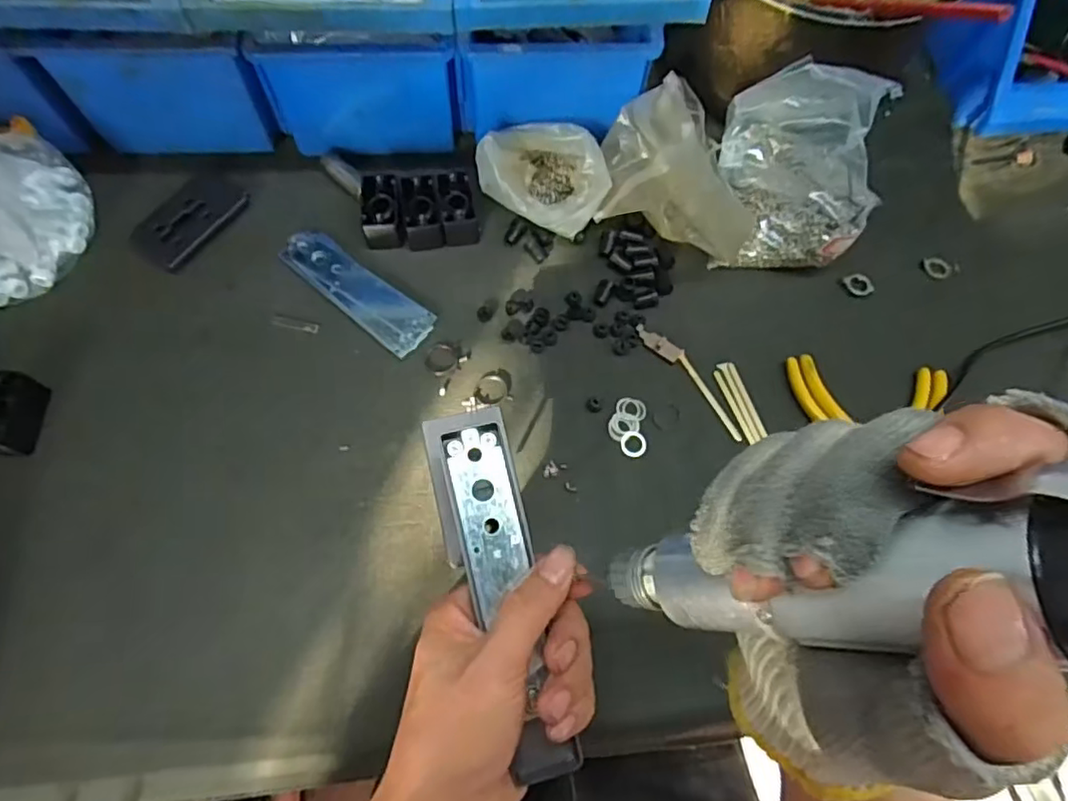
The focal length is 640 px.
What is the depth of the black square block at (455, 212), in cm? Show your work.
Opposite edges: (450, 170), (464, 245)
Real span ≈ 6.2 cm
Span in pixels = √((464 − 450)² + (245 − 170)²) = 76 px
Distance = focal length × real span ÷ span in pixels = 640 × 6.2 ÷ 76 = 52.2 cm
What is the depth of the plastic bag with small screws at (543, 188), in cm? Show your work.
Opposite edges: (479, 180), (612, 181)
Real span ≈ 10.9 cm
Span in pixels = √((612 − 479)² + (181 − 180)²) = 133 px
Distance = focal length × real span ÷ span in pixels = 640 × 10.9 ÷ 133 = 52.5 cm
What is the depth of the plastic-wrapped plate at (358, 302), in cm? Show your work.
Opposite edges: (287, 239), (423, 340)
Real span ≈ 13.4 cm
Span in pixels = √((423 − 287)² + (340 − 239)²) = 169 px
Distance = focal length × real span ÷ span in pixels = 640 × 13.4 ÷ 169 = 50.7 cm
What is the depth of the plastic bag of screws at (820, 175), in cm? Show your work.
Opposite edges: (807, 56), (807, 267)
Real span ≈ 16.0 cm
Span in pixels = 267 − 56 = 211 px
Distance = focal length × real span ÷ span in pixels = 640 × 16.0 ÷ 211 = 48.5 cm
